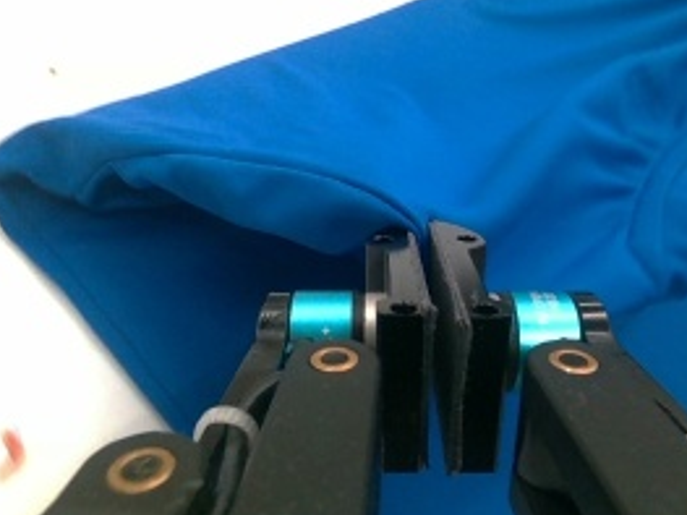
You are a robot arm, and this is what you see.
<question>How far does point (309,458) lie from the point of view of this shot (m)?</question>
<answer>That's 0.06 m.</answer>
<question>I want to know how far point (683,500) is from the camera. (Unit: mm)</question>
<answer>Somewhere near 49 mm.</answer>
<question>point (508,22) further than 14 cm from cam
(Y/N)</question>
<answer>Y</answer>
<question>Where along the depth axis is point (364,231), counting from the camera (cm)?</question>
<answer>Depth: 13 cm.</answer>
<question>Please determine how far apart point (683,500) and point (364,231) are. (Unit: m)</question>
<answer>About 0.09 m.</answer>
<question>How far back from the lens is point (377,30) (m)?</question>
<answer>Around 0.23 m.</answer>
